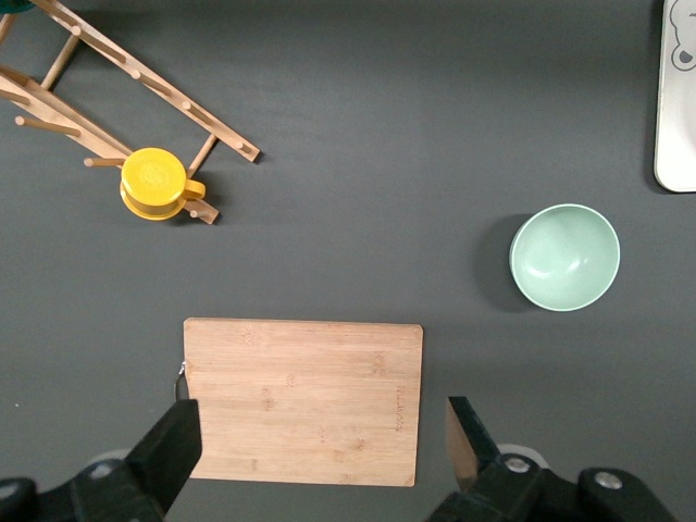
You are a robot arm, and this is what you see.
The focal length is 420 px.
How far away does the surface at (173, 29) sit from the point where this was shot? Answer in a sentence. Along the camera's viewing axis, the surface at (173, 29) is 0.545 meters out.
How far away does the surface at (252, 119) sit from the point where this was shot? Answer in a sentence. In this image, the depth of the surface at (252, 119) is roughly 0.558 meters.
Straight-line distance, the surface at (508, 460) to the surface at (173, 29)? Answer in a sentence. Measured point to point, the surface at (508, 460) and the surface at (173, 29) are 0.628 meters apart.
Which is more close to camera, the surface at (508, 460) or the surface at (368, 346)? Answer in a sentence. Comparing how far the surface at (508, 460) and the surface at (368, 346) are from the camera, the nearer is the surface at (508, 460).
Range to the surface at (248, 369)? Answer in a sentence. From the lens, the surface at (248, 369) is about 0.591 meters away.
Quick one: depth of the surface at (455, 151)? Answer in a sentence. The surface at (455, 151) lies at roughly 0.560 meters from the camera.
